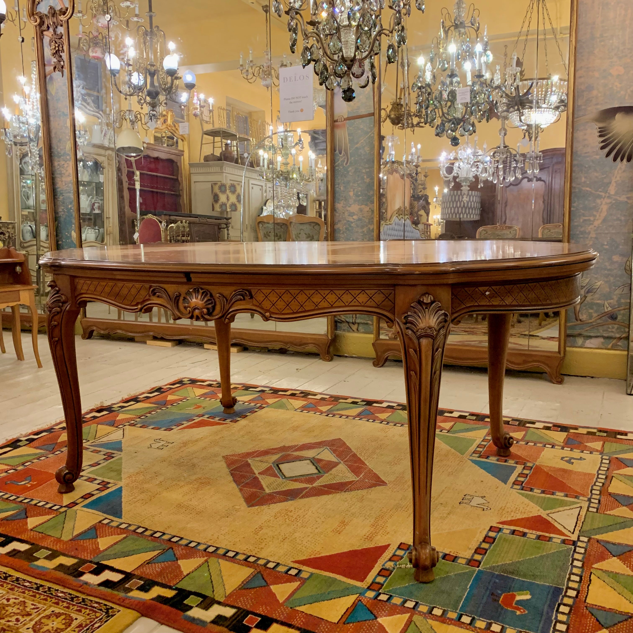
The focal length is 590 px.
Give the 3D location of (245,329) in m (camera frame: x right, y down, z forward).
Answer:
(-0.51, 0.09, 4.23)

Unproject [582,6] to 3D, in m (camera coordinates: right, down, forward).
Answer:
(1.47, -1.72, 3.27)

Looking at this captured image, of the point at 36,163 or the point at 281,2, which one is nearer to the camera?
the point at 281,2

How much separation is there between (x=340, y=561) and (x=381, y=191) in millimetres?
2710

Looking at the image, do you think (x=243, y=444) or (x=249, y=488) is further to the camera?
(x=243, y=444)

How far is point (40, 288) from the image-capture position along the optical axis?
5160mm

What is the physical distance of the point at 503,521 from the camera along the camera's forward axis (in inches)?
67.7

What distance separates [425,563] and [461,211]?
252cm

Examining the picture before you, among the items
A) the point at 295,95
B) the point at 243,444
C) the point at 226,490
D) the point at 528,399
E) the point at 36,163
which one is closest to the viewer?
the point at 226,490

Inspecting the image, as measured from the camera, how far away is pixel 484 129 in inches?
136

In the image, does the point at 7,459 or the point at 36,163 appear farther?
the point at 36,163

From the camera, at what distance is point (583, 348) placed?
343 cm

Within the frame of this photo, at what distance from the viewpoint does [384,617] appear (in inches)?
51.0

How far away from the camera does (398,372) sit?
3660mm

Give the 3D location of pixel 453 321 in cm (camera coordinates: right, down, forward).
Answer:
(34, 1, 145)

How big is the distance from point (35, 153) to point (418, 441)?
4.69 meters

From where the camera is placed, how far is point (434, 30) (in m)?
3.58

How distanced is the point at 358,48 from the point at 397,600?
6.76ft

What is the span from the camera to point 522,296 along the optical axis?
1.45 metres

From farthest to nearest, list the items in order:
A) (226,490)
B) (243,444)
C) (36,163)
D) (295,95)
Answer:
1. (36,163)
2. (295,95)
3. (243,444)
4. (226,490)

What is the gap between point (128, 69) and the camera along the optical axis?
4555mm

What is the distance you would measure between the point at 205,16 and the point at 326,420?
3153 millimetres

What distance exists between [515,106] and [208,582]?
302 centimetres
